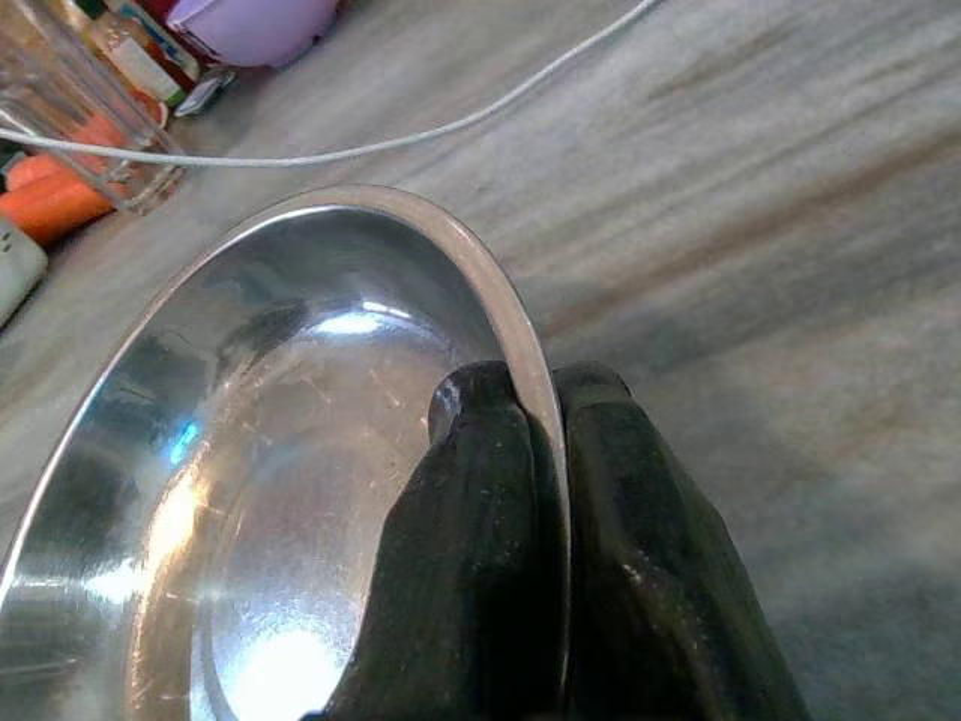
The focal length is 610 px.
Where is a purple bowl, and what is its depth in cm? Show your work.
Pixel: (248, 33)
Edge pixels: (185, 33), (322, 33)
Apparent size = 322 - 185 = 137 px
Physical size ≈ 9.3 cm
Distance from the camera = focal length * physical size / apparent size = 610 * 9.3 / 137 = 41.4 cm
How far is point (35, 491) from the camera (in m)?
0.164
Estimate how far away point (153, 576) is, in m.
0.168
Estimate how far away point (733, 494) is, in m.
0.103
